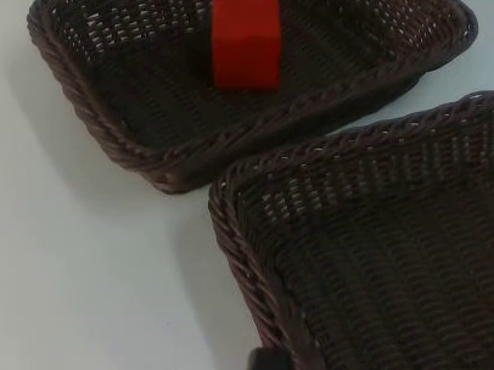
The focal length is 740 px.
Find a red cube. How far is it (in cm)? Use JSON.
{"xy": [243, 39], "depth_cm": 52.5}
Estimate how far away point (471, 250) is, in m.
0.49
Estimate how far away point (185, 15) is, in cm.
59.8
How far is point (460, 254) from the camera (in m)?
0.49
